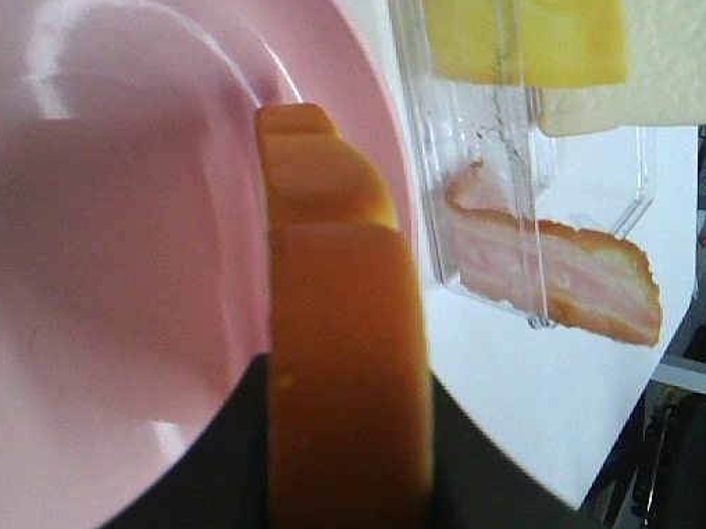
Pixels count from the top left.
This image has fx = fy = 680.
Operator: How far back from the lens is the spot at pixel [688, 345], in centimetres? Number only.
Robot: 384
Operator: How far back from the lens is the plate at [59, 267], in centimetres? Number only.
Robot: 16
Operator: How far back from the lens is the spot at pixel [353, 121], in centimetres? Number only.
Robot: 21
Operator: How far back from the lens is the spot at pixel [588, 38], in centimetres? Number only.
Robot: 21
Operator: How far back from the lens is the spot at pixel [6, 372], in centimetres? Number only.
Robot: 16
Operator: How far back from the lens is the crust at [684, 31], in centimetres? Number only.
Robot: 29
